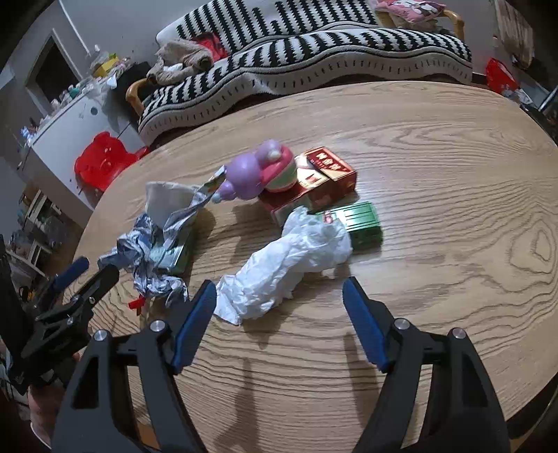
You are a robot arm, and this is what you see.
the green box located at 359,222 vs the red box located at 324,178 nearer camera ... The green box.
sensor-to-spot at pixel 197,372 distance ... 148 mm.
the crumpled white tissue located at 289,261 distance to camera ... 144 mm.
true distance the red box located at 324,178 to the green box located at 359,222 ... 57 mm.
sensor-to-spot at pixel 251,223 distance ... 219 mm.
